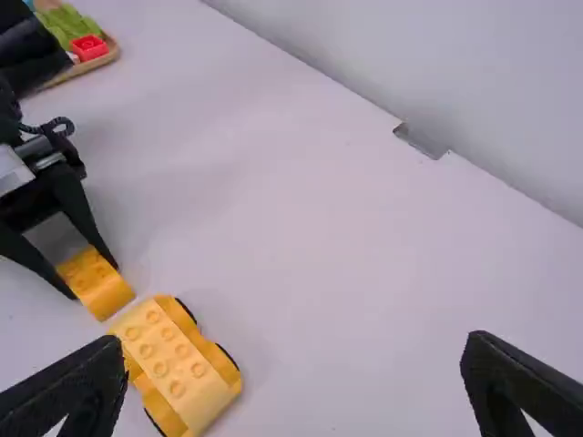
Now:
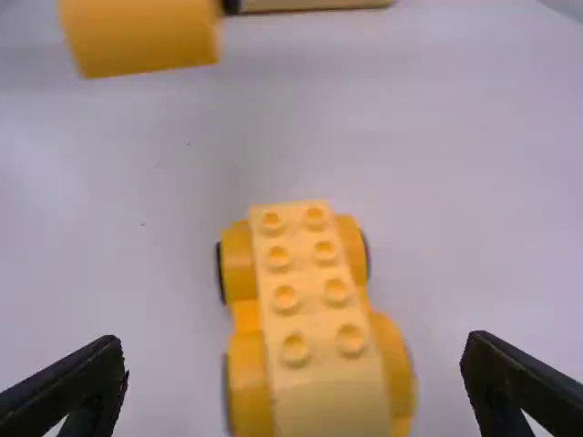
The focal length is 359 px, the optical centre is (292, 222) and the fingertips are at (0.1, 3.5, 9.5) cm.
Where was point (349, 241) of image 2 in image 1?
[176, 315]
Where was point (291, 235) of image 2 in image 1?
[145, 333]
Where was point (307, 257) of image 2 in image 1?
[159, 340]
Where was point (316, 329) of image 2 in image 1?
[181, 374]
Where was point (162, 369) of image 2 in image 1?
out of view
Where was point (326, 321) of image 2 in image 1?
[184, 367]
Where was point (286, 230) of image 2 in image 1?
[142, 332]
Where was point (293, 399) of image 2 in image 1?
[185, 409]
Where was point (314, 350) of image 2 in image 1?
[185, 384]
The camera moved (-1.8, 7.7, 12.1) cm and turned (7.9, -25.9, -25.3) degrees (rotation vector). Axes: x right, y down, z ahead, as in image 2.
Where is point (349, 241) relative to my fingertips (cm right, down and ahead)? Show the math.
Match in image 1: (176, 315)
Lens distortion: small
Without the rotation = (176, 315) rotated by (-7.9, 25.9, 25.3) degrees = (298, 338)
Disparity in y = 338 - 241 = 97 px
Pixels from centre = 338 - 222 = 116 px
Depth = (focal length * move down - pixels from centre * move ahead) / disparity = (359 * 7.7 - 116 * 12.1) / 97 = (2764.3 - 1403.6) / 97 = 1360.7 / 97 = 14.0 cm
Right of the camera = (x - centre x) * depth / focal length = (349 - 292) * 14.0 / 359 = 2.2 cm
Down from the camera = (y - centre y) * depth / focal length = (241 - 222) * 14.0 / 359 = 0.7 cm
Offset = (right, down, depth) - fingertips = (2.2, 0.7, 14.0) - (0.1, 3.5, 9.5) = (2.1, -2.8, 4.5) cm
Is that point where the fingertips would close? no
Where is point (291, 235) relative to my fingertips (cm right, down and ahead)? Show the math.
Match in image 1: (145, 333)
Lens distortion: small
Without the rotation = (145, 333) rotated by (-7.9, 25.9, 25.3) degrees = (267, 338)
Disparity in y = 338 - 235 = 103 px
Pixels from centre = 338 - 222 = 116 px
Depth = (focal length * move down - pixels from centre * move ahead) / disparity = (359 * 7.7 - 116 * 12.1) / 103 = (2764.3 - 1403.6) / 103 = 1360.7 / 103 = 13.2 cm
Right of the camera = (x - centre x) * depth / focal length = (291 - 292) * 13.2 / 359 = 0.0 cm
Down from the camera = (y - centre y) * depth / focal length = (235 - 222) * 13.2 / 359 = 0.5 cm
Offset = (right, down, depth) - fingertips = (0.0, 0.5, 13.2) - (0.1, 3.5, 9.5) = (-0.1, -3.0, 3.7) cm
Is that point where the fingertips would close? no
